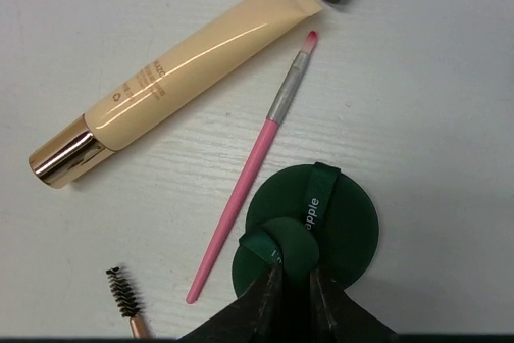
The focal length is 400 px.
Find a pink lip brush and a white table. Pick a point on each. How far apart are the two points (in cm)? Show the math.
Pink lip brush: pixel (253, 168), depth ≈ 15.9 cm
White table: pixel (452, 178), depth ≈ 15.2 cm
Gap across the image ≈ 7.6 cm
Depth gap = 15.9 - 15.2 = 0.7 cm
Total distance = sqrt(gap across the image^2 + depth gap^2) = sqrt(7.6^2 + 0.7^2) = 7.6 cm
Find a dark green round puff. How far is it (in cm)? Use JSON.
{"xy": [314, 225], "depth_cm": 14.7}
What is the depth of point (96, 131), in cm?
15.1
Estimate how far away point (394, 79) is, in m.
0.154
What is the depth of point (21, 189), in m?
0.172
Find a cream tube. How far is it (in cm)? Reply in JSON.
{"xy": [171, 77], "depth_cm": 14.8}
